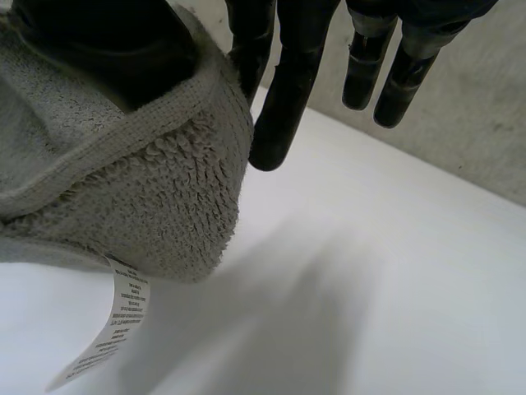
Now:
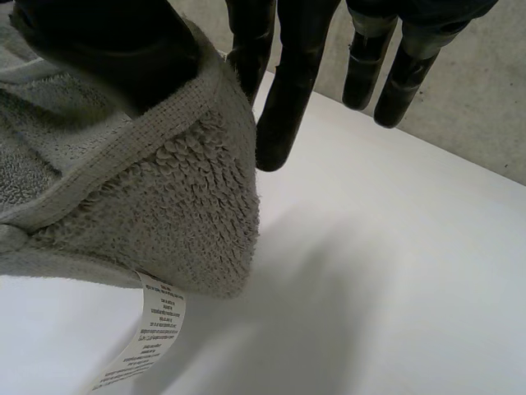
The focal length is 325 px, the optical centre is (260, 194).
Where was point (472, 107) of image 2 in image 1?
[429, 112]
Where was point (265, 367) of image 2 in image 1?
[223, 366]
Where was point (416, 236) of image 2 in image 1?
[374, 236]
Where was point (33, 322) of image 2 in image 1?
out of view
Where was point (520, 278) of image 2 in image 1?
[468, 272]
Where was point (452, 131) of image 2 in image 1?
[411, 134]
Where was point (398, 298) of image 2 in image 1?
[354, 295]
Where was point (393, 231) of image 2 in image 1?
[352, 231]
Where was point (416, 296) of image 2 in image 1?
[371, 293]
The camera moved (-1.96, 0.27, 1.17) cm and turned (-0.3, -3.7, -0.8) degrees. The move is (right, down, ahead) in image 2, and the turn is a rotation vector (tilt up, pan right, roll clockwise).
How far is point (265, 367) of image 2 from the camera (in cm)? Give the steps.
Match in image 1: (223, 366)
Lens distortion: small
Corrected for the turn = (223, 366) rotated by (0.3, 3.7, 0.8) degrees = (242, 363)
Disparity in x = 242 - 265 = -23 px
Pixels from centre = 242 - 260 = -18 px
Depth = (focal length · move right - pixels from centre · move ahead) / disparity = (325 · (-1.96) - (-18) · 1.17) / (-23) = (-637 - (-21.06)) / (-23) = -615.94 / (-23) = 26.8 cm
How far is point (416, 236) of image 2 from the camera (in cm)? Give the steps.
Match in image 1: (374, 236)
Lens distortion: small
Corrected for the turn = (374, 236) rotated by (0.3, 3.7, 0.8) degrees = (397, 237)
Disparity in x = 397 - 416 = -19 px
Pixels from centre = 397 - 260 = 137 px
Depth = (focal length · move right - pixels from centre · move ahead) / disparity = (325 · (-1.96) - 137 · 1.17) / (-19) = (-637 - 160.29) / (-19) = -797.29 / (-19) = 42.0 cm
